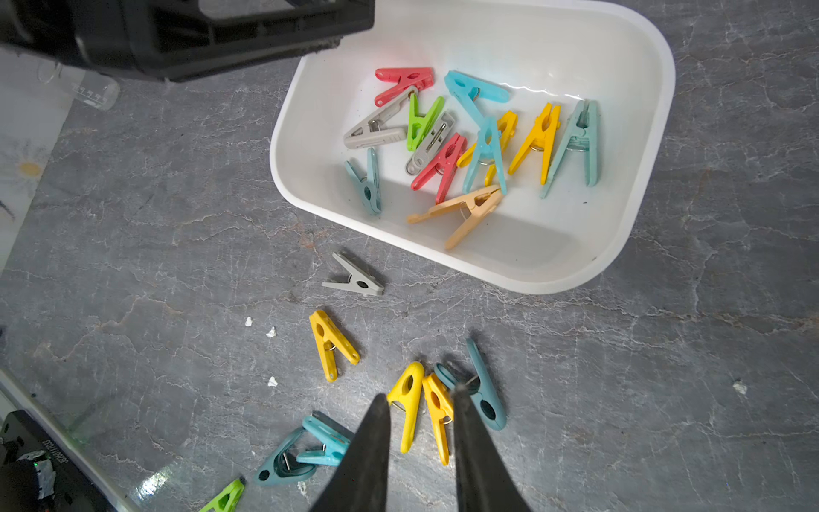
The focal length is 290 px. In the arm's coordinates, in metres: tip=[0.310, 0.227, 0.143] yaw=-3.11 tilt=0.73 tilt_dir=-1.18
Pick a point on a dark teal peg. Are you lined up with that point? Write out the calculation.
Dark teal peg: at (485, 389)
Where the gripper would land if lowered straight down: (469, 359)
Gap right in the picture ≈ 0.012 m
Gap up in the picture ≈ -0.016 m
Picture right, in the arm's axes = (cos(yaw), sin(yaw)) = (cos(-3.11), sin(-3.11)) = (-1.000, -0.032)
Picture up, in the arm's axes = (-sin(yaw), cos(yaw)) = (0.032, -1.000)
Move = gap right × picture right + gap up × picture up = 0.012 × (-1.000, -0.032) + (-0.016) × (0.032, -1.000) = (-0.013, 0.016) m
Goal = tip + move = (0.310, 0.227) + (-0.013, 0.016) = (0.297, 0.243) m
Distance to move = √((-0.013)² + 0.016²) = 0.021 m
Lined up (within 0.02 m)? 0.021 ≥ 0.02, so no
